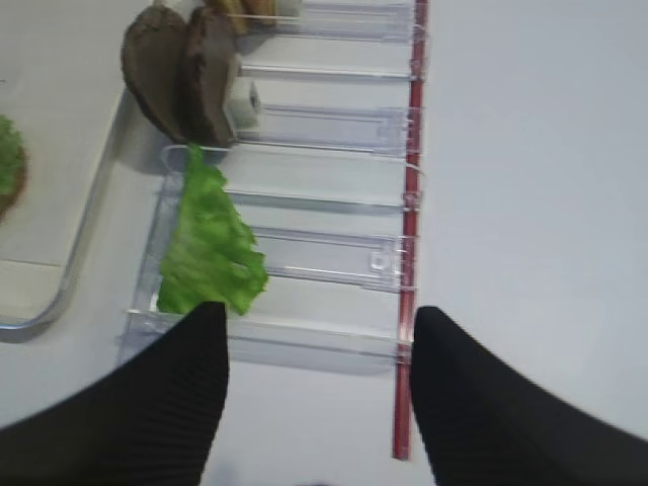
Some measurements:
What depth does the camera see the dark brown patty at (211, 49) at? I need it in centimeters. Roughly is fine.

Approx. 33 centimeters

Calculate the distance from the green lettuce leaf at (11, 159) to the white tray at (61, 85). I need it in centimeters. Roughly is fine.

Approx. 8 centimeters

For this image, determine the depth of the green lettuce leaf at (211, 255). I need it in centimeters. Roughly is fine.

Approx. 29 centimeters

